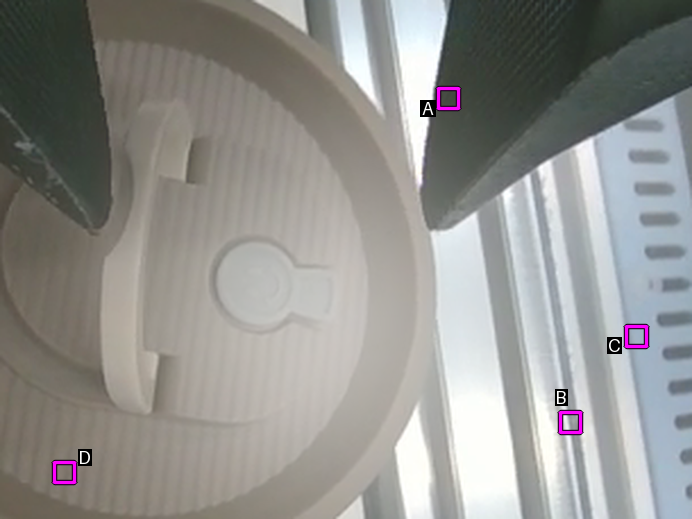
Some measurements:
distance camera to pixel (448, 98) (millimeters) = 134
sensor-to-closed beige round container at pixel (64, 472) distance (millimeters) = 147
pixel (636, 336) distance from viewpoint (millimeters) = 291
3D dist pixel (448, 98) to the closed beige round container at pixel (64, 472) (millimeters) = 88
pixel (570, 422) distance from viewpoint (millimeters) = 273
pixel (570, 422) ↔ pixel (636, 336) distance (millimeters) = 39
